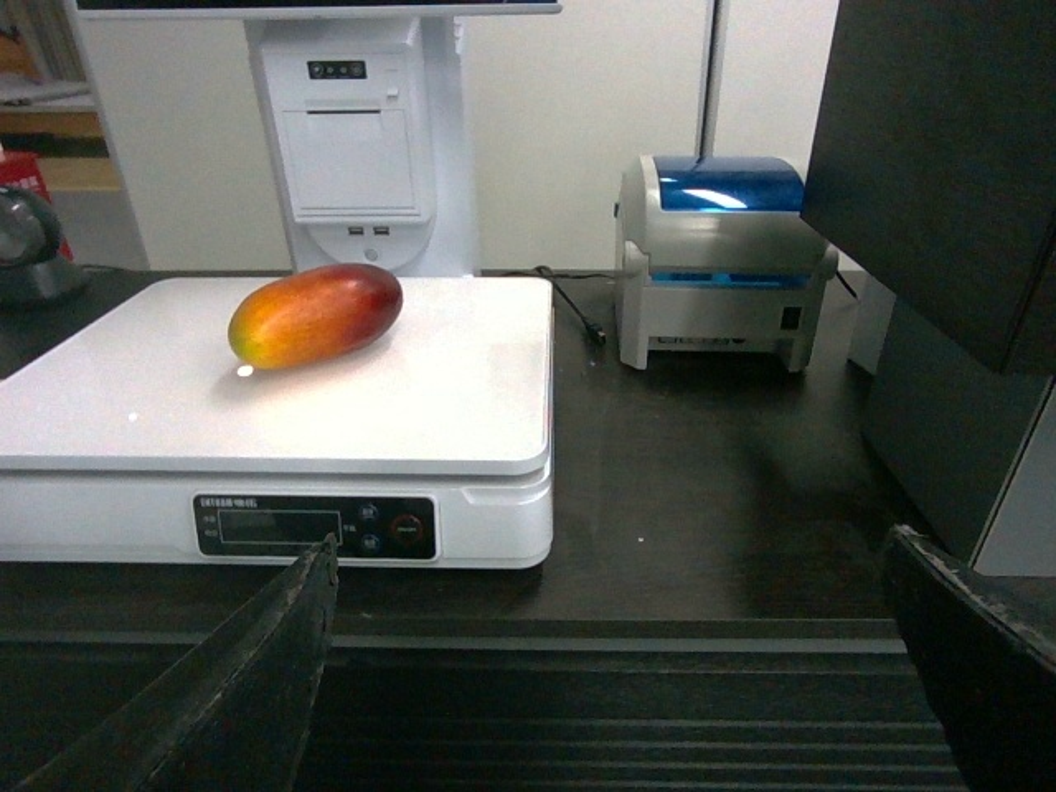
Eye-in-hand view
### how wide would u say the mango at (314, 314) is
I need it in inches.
2.3 inches

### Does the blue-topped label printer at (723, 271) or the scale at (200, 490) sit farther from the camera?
the blue-topped label printer

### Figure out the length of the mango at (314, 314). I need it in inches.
4.4 inches

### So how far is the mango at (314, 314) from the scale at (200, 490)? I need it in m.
0.124 metres

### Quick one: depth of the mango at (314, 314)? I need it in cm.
40.7 centimetres

